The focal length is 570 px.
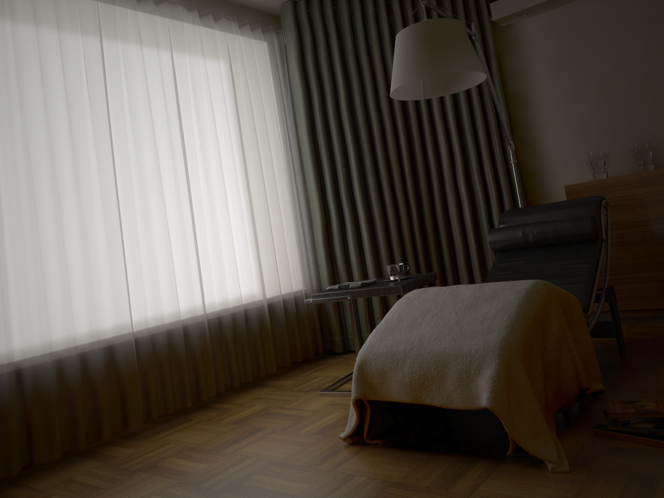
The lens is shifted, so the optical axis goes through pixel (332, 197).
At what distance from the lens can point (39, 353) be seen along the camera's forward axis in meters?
2.47

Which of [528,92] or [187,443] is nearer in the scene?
[187,443]

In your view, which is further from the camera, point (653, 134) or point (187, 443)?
point (653, 134)

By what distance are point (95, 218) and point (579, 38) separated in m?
3.36

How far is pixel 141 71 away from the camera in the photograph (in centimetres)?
313

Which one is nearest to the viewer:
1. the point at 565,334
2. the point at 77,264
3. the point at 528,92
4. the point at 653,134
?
the point at 565,334

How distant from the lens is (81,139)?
2.80 m

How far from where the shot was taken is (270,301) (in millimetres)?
3618

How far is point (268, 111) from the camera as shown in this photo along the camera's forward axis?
3.87m

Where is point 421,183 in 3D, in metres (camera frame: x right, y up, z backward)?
(0.64, 0.10, -4.07)

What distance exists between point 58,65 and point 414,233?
245 centimetres

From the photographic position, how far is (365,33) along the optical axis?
13.6ft

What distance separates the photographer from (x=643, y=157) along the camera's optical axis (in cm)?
349

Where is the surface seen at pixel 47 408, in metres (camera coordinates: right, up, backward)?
(-1.22, -0.90, -2.45)

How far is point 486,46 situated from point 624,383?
261 cm

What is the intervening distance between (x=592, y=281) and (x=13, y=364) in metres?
2.61

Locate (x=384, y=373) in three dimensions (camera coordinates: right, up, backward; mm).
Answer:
(188, -634, -2065)

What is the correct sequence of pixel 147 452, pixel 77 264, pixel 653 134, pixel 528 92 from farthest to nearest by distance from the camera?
1. pixel 528 92
2. pixel 653 134
3. pixel 77 264
4. pixel 147 452

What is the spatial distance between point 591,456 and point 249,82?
2.88 m

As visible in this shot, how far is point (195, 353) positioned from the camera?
121 inches

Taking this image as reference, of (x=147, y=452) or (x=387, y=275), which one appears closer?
(x=147, y=452)

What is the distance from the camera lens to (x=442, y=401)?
1897 mm

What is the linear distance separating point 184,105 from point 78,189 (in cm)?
85
